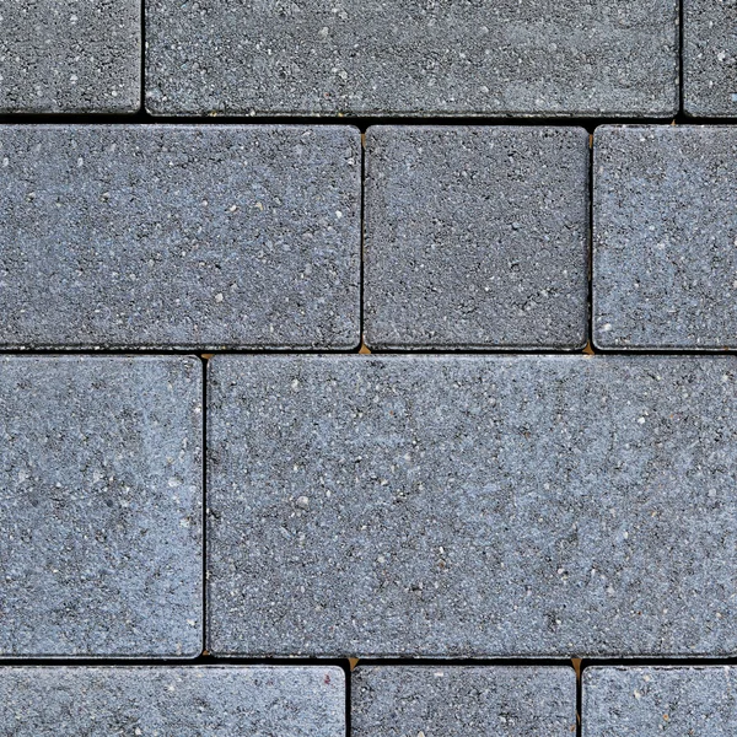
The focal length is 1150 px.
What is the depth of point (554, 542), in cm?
77.9
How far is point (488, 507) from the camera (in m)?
0.778
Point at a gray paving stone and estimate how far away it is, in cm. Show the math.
Pixel: (477, 237)
Opposite edges: (366, 235), (587, 237)
Span in the image = sqrt((587 - 366)^2 + (237 - 235)^2) = 221 px
True span: about 15.0 cm
Depth = focal length * true span / span in the image = 1150 * 15.0 / 221 = 78.1 cm
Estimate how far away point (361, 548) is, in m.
0.779
